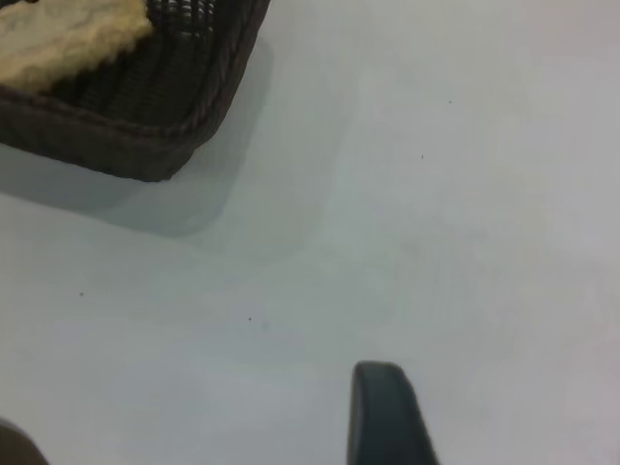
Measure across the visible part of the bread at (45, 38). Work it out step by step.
True size ≈ 6.1 cm
Edge pixels: (29, 3), (64, 79)
Size in pixels = √((64 − 29)² + (79 − 3)²) = 84 px
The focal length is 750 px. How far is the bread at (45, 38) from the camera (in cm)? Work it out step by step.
Distance = focal length × true size / size in pixels = 750 × 6.1 / 84 = 54.5 cm
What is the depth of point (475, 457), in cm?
42.6
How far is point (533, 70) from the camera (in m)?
0.576
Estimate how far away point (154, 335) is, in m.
0.459
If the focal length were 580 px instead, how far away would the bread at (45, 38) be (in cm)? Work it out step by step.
Distance = focal length × true size / size in pixels = 580 × 6.1 / 84 = 42.1 cm
